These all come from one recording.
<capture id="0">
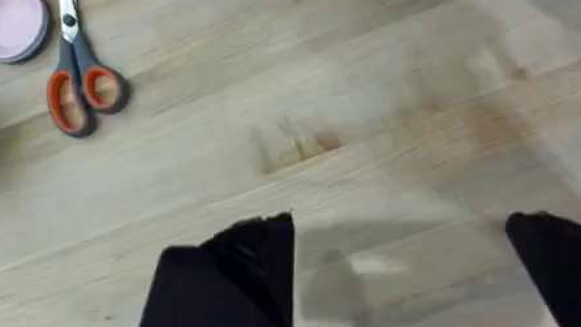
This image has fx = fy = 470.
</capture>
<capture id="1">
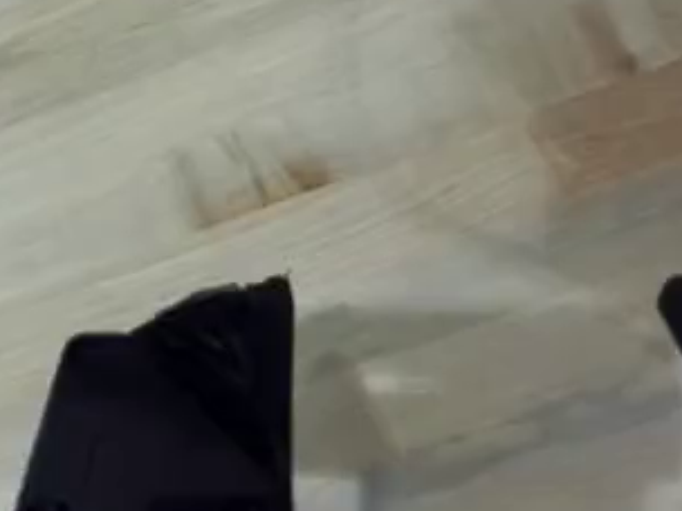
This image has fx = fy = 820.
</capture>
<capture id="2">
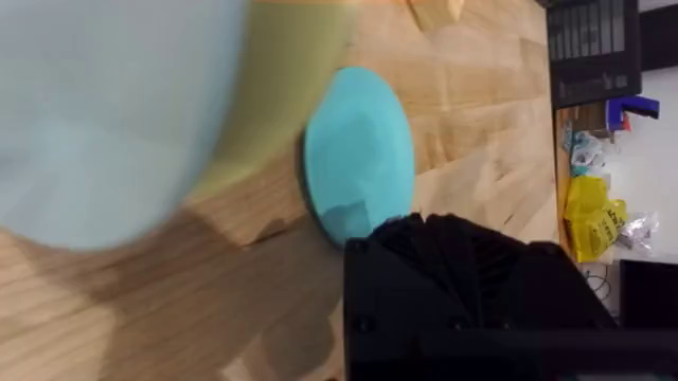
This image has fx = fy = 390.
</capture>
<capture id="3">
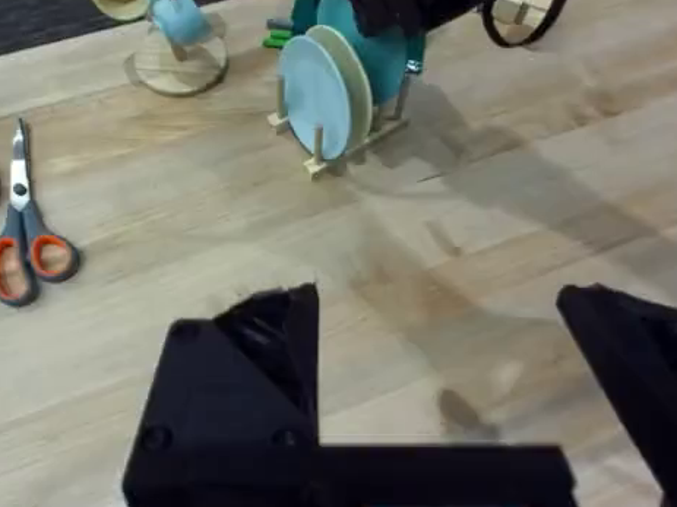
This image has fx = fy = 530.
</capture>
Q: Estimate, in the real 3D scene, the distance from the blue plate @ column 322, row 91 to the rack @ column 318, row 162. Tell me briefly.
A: About 3.0 inches.
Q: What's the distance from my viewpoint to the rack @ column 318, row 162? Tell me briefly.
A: Maybe 20.6 inches.
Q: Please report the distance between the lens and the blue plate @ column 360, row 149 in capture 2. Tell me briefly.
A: Looks like 9.3 inches.
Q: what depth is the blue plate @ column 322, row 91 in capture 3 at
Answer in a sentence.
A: It's roughly 18.5 inches from the lens.
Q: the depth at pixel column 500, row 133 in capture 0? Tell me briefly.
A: 15.6 inches, roughly.
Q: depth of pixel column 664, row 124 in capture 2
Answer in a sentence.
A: The depth is 72.0 inches.
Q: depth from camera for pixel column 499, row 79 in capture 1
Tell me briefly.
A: Close to 16.6 inches.
